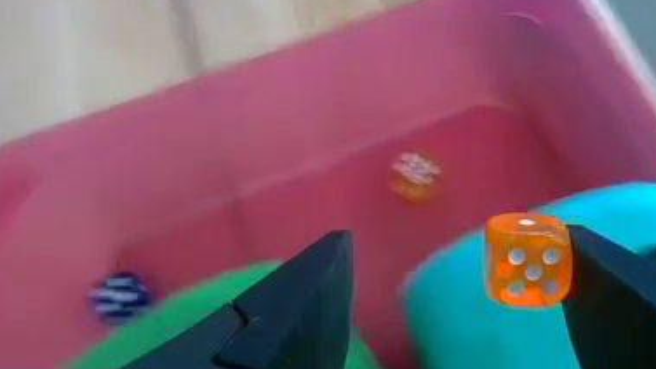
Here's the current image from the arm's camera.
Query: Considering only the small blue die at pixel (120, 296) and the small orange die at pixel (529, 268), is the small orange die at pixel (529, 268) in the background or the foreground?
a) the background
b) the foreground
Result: b
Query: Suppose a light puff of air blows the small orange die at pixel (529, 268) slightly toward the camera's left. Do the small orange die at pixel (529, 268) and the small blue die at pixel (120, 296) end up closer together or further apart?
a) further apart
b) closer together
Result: b
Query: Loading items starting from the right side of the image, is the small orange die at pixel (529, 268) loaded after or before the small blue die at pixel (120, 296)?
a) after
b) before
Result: b
